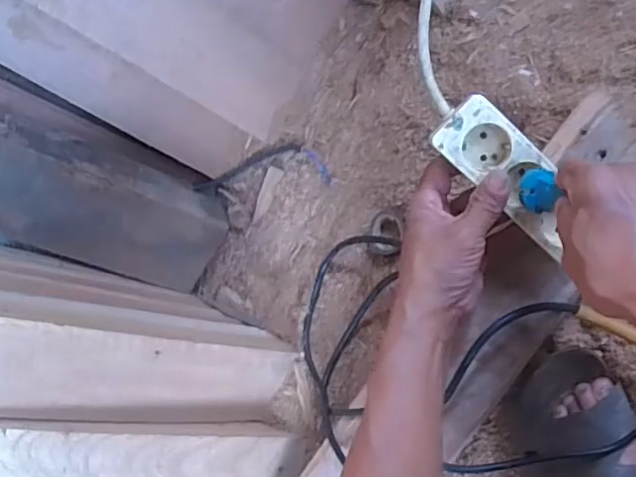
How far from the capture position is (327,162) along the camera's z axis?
720 mm

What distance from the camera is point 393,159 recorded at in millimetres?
673

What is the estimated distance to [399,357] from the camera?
1.439ft

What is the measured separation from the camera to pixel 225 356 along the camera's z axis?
60.3 centimetres

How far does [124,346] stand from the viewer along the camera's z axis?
530mm

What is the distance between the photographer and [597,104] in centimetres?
50.3

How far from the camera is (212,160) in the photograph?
76.8 centimetres

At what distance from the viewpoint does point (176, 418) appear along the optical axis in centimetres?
58.8

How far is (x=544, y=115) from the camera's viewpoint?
58.1cm
